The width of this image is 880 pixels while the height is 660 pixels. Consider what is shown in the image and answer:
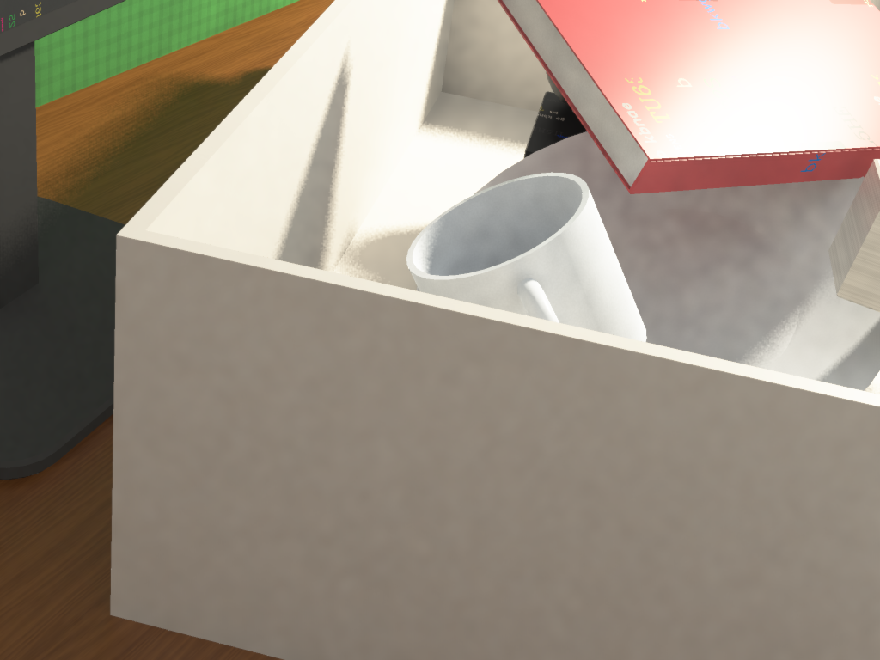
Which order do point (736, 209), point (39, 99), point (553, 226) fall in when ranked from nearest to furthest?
point (553, 226)
point (736, 209)
point (39, 99)

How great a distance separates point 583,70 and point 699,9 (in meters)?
0.112

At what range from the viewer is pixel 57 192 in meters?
0.852

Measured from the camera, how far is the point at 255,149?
59.0 cm

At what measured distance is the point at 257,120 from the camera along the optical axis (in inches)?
22.96

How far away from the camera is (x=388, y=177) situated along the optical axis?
91.7 cm

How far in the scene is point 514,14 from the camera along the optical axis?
725mm

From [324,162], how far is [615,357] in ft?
1.006

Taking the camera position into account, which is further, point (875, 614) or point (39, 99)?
point (39, 99)

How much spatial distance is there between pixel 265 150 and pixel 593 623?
0.243 metres

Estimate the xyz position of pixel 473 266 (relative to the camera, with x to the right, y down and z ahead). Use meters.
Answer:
(0.016, -0.030, 0.674)

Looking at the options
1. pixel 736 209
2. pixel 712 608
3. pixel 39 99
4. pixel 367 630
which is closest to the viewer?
pixel 712 608

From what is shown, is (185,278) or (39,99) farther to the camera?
(39,99)

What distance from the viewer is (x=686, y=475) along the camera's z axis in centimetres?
47.2

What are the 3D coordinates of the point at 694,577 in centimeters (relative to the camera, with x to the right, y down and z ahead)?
(8.8, 8.5, 49.2)

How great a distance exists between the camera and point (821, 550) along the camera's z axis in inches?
18.71

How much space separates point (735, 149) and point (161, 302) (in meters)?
0.316

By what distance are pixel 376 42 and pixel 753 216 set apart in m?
0.227

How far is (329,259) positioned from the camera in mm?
792

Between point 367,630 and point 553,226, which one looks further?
point 553,226

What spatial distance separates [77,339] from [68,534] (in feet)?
0.448

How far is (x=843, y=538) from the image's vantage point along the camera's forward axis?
471mm

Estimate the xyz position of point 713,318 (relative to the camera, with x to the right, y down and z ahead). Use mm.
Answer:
(141, -6, 732)
